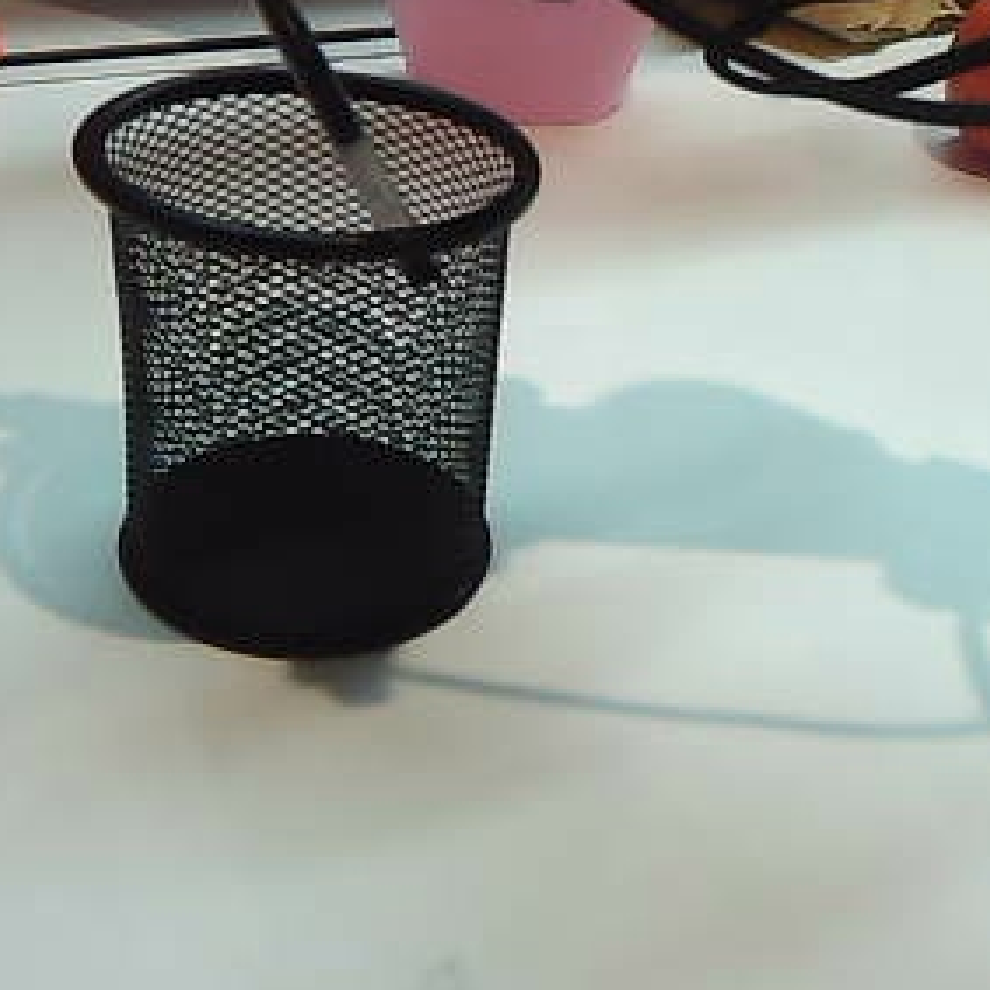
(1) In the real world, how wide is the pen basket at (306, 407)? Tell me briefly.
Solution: 8 centimeters
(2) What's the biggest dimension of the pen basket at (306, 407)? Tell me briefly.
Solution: close to 12 centimeters
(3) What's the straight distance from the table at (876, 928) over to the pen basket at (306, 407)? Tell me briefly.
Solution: Somewhere around 15 centimeters.
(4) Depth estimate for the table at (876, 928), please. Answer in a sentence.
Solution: The table at (876, 928) sits about 29 centimeters away.
